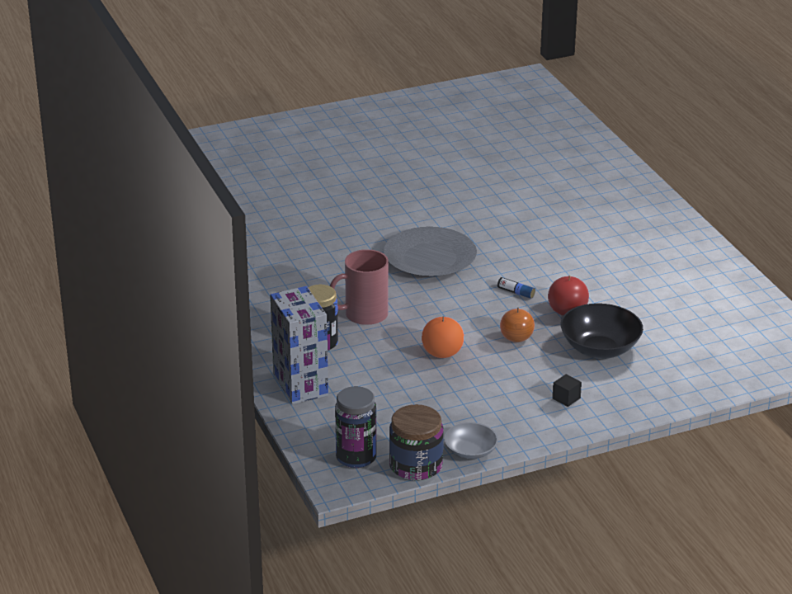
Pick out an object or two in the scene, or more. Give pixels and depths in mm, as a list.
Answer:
- mug (365,286): 3443 mm
- bowl (601,330): 3460 mm

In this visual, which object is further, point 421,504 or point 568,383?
point 421,504

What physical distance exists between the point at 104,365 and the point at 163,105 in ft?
3.431

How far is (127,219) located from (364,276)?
0.431 m

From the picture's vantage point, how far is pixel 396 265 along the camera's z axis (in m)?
3.624

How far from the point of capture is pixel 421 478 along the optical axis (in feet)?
10.185

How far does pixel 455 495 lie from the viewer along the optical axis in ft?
13.467

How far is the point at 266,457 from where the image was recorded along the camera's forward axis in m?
4.213

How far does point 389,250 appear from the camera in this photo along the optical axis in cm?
367.1

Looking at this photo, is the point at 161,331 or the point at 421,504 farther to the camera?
the point at 421,504

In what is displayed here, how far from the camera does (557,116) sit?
415.8 centimetres

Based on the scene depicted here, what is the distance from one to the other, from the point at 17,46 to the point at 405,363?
2.926 meters

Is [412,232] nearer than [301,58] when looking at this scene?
Yes

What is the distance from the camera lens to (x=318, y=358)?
10.678ft

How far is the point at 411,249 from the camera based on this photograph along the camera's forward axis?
369.6cm

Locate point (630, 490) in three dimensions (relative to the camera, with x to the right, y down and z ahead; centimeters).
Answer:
(50.3, 41.5, 412.0)

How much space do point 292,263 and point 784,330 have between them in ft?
3.039

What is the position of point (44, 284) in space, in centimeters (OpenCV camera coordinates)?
(-87.5, -3.2, 479.3)
